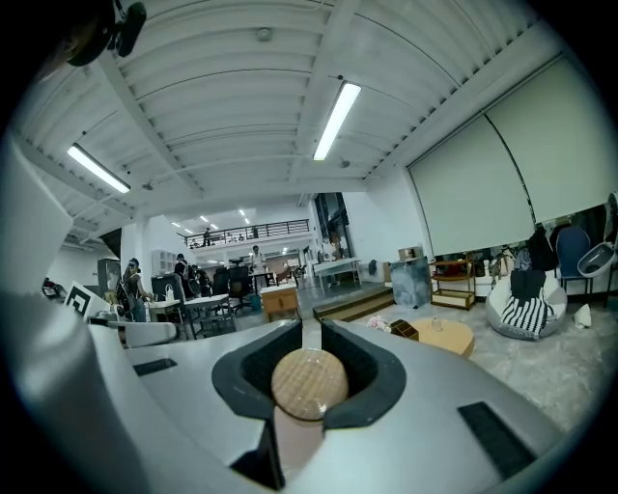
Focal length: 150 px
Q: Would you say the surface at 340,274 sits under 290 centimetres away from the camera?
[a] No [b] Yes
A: a
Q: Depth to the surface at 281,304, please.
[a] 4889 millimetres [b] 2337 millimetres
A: b
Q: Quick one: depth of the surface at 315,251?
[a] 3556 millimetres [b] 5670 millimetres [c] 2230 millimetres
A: b
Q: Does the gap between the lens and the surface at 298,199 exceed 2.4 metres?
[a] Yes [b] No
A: a
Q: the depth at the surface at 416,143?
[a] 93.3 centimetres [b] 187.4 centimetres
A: b
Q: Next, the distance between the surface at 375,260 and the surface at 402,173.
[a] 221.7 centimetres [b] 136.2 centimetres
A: a
